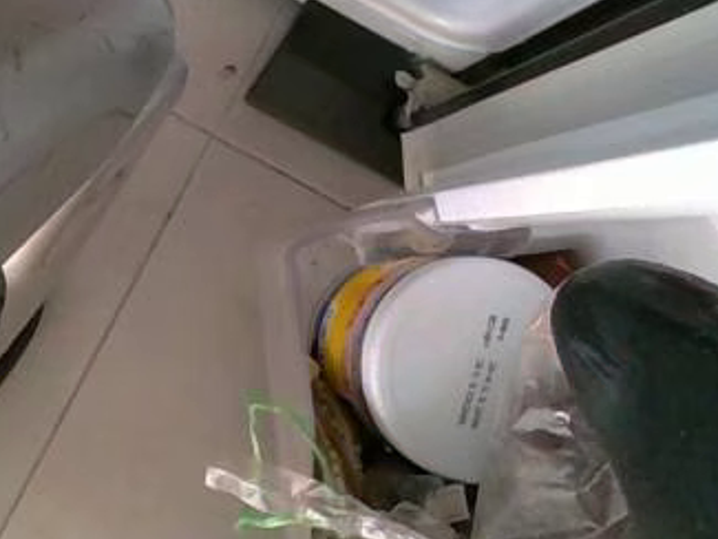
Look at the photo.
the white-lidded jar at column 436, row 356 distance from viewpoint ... 33.0 centimeters
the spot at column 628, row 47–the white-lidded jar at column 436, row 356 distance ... 12.5 centimeters
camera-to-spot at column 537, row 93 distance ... 35.8 centimeters
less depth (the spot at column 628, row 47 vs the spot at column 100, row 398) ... The spot at column 628, row 47
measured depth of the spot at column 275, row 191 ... 48.2 centimeters
